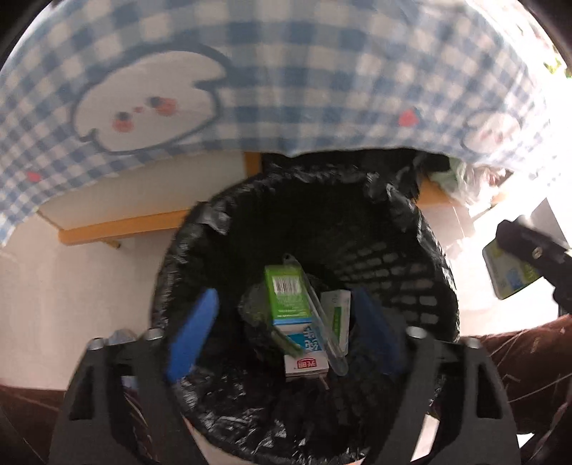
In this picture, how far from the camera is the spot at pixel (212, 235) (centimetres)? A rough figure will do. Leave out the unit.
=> 18
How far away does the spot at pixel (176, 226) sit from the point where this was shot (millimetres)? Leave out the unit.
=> 280
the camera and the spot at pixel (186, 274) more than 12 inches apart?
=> No.
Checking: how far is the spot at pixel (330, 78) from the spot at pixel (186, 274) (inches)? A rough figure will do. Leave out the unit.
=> 7
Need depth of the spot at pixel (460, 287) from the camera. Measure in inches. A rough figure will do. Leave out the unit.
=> 17
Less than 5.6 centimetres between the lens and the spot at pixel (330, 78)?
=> No.
